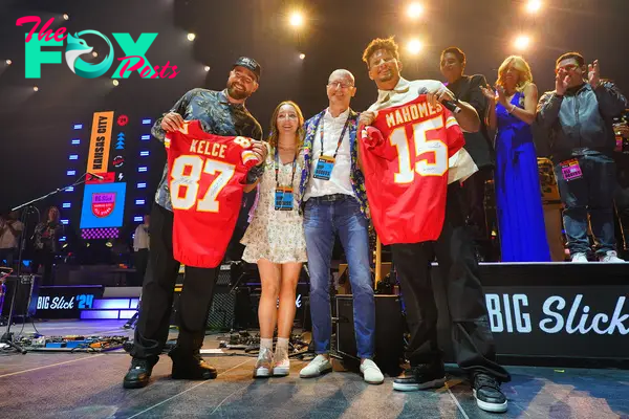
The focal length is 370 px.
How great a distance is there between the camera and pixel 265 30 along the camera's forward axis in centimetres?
847

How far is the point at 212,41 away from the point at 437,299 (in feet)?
30.7

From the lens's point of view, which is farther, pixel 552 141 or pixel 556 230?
pixel 556 230

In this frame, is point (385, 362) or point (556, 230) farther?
point (556, 230)

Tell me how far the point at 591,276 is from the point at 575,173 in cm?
118

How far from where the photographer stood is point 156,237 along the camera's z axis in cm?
235

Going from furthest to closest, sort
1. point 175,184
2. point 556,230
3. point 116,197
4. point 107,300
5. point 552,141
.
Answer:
point 116,197 → point 107,300 → point 556,230 → point 552,141 → point 175,184

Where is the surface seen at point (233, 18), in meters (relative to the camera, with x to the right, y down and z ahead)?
(-1.90, -4.49, 8.64)

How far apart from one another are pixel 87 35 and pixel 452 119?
1260cm

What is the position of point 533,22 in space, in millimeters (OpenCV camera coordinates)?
(4014, -3437, 6770)

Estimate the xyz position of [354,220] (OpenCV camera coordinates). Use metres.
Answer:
(0.27, 0.07, 2.43)

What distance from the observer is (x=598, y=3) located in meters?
6.00

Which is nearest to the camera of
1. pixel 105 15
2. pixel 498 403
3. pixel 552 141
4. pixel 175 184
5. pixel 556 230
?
pixel 498 403

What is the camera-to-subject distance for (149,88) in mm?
13695

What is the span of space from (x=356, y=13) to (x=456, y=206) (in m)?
6.67

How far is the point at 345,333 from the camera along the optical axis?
2652mm

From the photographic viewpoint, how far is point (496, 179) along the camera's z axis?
3.53 m

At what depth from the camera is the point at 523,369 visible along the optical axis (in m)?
2.45

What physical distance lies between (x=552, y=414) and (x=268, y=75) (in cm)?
920

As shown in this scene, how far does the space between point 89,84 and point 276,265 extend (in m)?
14.2

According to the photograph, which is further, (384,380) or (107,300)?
(107,300)

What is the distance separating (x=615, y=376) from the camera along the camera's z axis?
2188 mm

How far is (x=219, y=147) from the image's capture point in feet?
7.96
